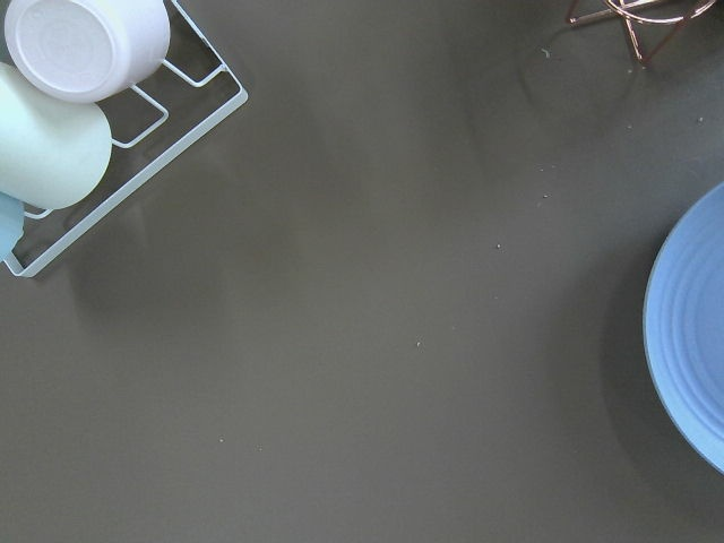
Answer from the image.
Input: depth of the spot at pixel (61, 402)
[cm]
Output: 40.5
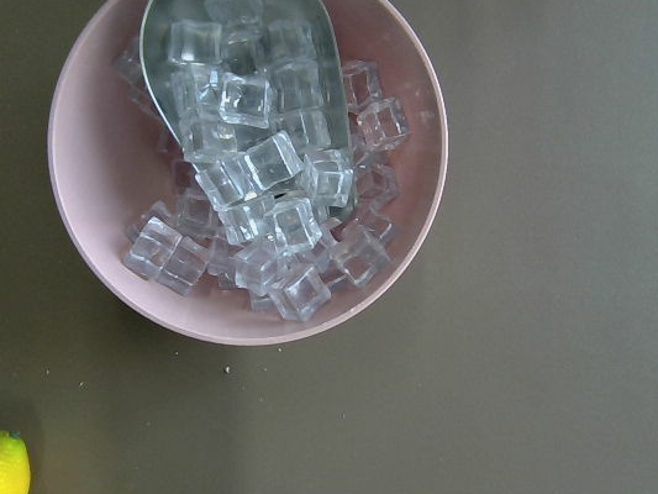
Input: depth of the spot at pixel (168, 101)
[cm]
Output: 29.7
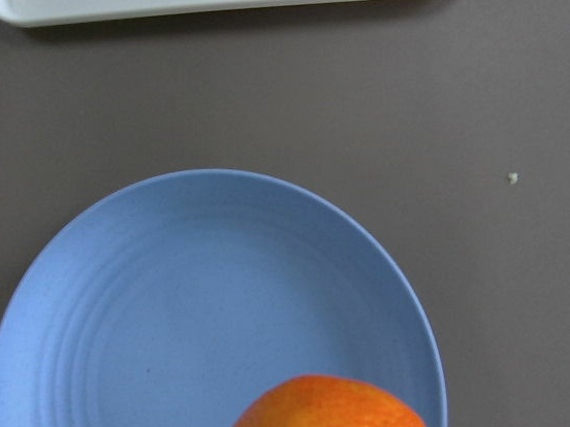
Input: depth of the spot at pixel (197, 273)
[cm]
Output: 26.4
